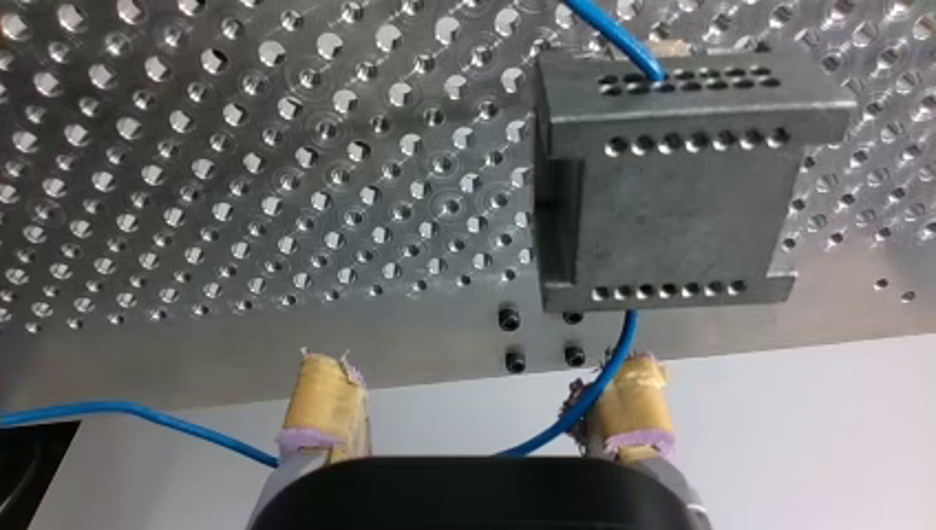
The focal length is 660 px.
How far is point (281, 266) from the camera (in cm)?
28.6
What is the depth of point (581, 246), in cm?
11.4
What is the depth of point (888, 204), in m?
0.273
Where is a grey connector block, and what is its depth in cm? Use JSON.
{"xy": [672, 155], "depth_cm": 10.2}
